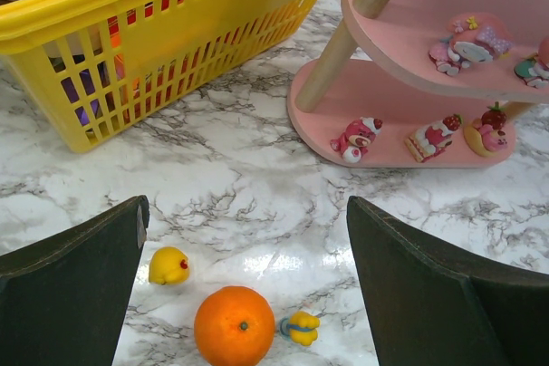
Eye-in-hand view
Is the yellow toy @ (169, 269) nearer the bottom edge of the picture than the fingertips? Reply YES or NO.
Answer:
YES.
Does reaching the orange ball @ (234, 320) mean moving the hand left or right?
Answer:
Going by the photo, left.
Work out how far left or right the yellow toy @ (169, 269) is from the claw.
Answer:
Should be 79 mm to the left.
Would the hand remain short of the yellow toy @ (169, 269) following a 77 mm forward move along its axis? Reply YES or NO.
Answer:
NO
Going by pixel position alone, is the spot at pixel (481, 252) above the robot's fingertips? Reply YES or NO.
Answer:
NO.
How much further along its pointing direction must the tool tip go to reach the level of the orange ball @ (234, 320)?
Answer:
Close to 11 mm.
